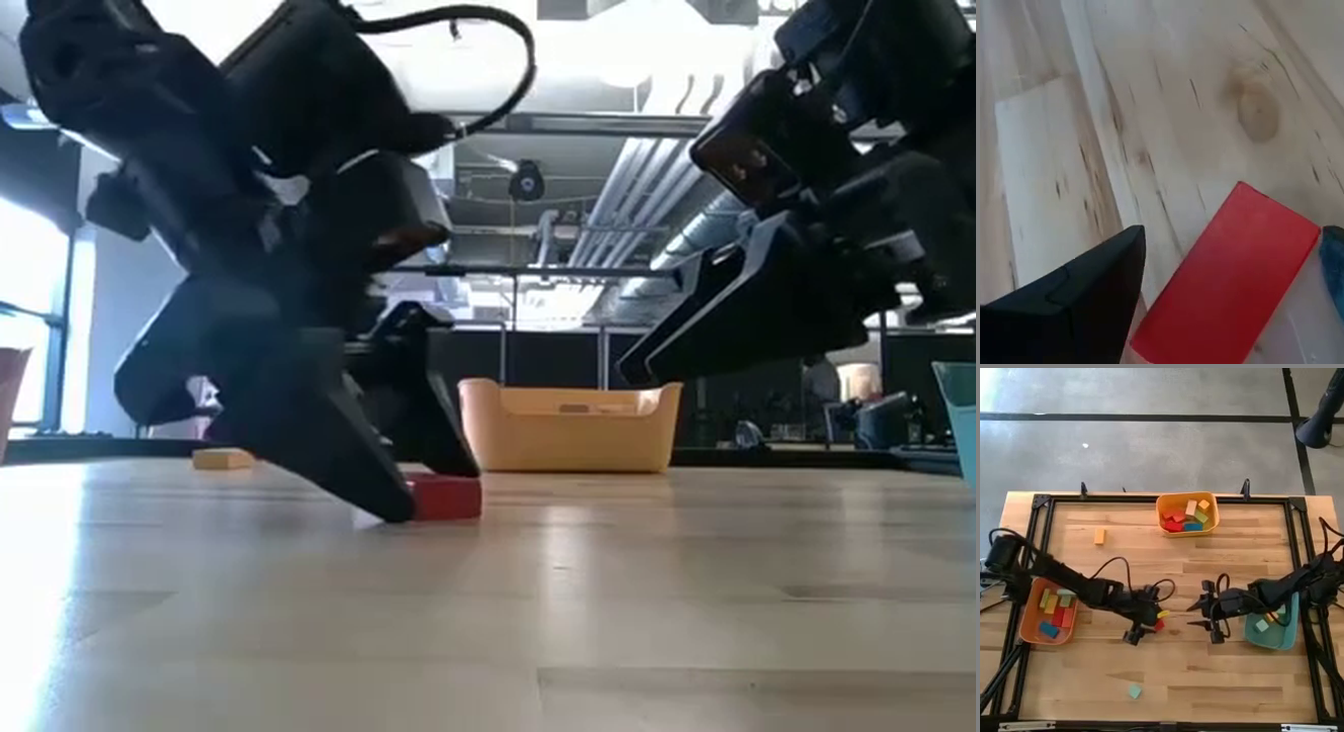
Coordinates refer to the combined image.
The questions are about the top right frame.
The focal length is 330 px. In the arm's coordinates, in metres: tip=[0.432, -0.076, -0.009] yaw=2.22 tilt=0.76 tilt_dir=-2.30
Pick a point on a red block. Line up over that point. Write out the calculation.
Red block: at (1229, 278)
Going straight down, the gripper lands at: (1236, 242)
Gap right in the picture ≈ -0.002 m
Gap up in the picture ≈ -0.012 m
Picture right, in the arm's axes = (cos(yaw), sin(yaw)) = (cos(2.22), sin(2.22)) = (-0.605, 0.797)
Picture up, in the arm's axes = (-sin(yaw), cos(yaw)) = (-0.797, -0.605)
Move = gap right * picture right + gap up * picture up = -0.002 * (-0.605, 0.797) + (-0.012) * (-0.797, -0.605) = (0.011, 0.006) m
Goal = tip + move = (0.432, -0.076) + (0.011, 0.006) = (0.443, -0.070) m
Distance to move = sqrt(0.011^2 + 0.006^2) = 0.013 m
Lined up to begin with (within 0.02 m)? 0.013 < 0.02, so yes
